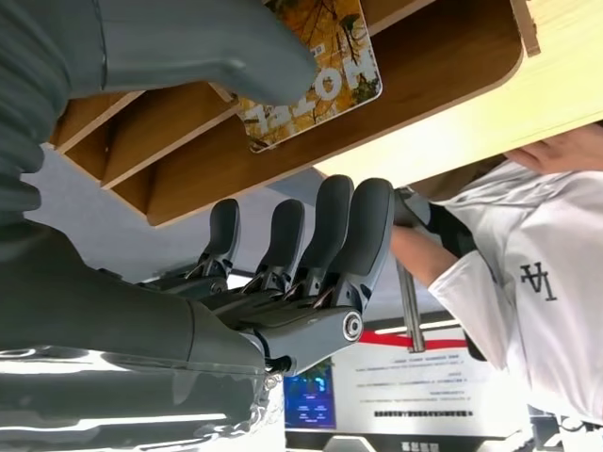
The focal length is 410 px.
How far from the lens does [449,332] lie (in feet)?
16.172

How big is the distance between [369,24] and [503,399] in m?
6.081

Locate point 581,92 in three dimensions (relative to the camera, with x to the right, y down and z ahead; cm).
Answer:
(23.6, -11.2, 33.2)

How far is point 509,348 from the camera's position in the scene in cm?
68.7

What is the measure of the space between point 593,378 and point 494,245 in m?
0.263

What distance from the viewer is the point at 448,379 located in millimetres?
5456

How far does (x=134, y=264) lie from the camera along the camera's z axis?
290.1 centimetres

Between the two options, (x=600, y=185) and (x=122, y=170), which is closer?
(x=122, y=170)

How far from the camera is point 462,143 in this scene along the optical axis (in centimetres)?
39.6

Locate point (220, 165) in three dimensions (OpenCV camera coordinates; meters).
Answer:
(-0.036, -0.027, 0.183)

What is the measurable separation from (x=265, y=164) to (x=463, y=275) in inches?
26.75

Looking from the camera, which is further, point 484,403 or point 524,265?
point 484,403

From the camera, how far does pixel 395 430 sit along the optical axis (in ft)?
18.219

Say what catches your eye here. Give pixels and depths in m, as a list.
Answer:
- card (330,66): 0.120 m
- holder wall (442,85): 0.125 m

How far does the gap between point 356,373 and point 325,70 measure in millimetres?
6371

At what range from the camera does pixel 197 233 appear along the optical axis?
2.481m

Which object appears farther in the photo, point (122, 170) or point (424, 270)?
point (424, 270)

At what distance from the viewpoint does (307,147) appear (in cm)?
15.3
